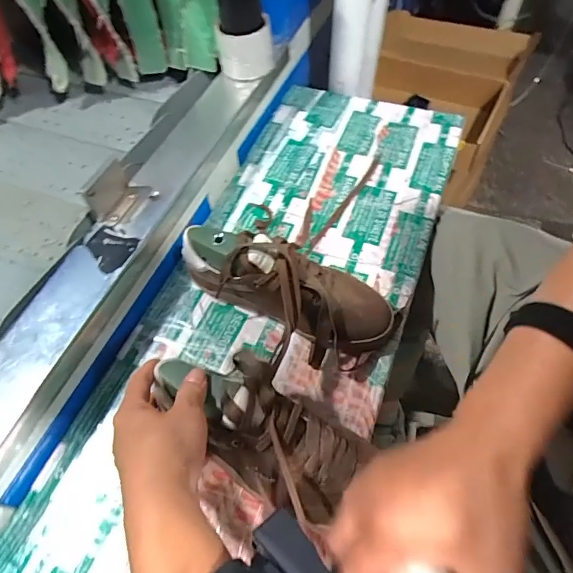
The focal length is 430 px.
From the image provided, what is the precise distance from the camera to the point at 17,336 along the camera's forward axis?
1.540 feet

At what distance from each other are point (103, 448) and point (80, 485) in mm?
41

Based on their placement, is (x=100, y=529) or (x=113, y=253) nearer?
(x=100, y=529)

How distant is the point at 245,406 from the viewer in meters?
0.382

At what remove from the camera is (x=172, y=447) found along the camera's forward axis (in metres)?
0.308

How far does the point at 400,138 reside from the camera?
0.719 m

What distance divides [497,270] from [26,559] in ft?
1.947

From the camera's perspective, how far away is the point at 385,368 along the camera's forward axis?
0.505m

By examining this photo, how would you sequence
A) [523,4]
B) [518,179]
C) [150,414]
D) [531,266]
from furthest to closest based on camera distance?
[518,179]
[523,4]
[531,266]
[150,414]

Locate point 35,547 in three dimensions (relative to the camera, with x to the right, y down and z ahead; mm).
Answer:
(-247, 257, 425)

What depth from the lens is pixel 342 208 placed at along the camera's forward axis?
0.642m

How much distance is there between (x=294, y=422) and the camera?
397 mm

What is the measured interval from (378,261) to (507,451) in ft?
1.135

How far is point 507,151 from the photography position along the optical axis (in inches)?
67.42

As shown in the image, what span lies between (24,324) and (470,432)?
0.457 m

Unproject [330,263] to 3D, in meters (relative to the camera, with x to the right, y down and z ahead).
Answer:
(0.061, -0.032, 0.595)

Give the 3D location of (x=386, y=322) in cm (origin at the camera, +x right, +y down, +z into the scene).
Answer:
(11.4, 4.1, 49.5)

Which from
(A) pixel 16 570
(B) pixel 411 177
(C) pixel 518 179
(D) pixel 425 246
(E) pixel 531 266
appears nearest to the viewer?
(A) pixel 16 570

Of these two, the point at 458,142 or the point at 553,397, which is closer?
the point at 553,397

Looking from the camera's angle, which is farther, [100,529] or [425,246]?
[425,246]

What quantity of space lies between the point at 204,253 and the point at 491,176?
4.767ft

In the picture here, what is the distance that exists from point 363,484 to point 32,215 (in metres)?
0.613

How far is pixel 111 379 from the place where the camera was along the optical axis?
1.709 ft
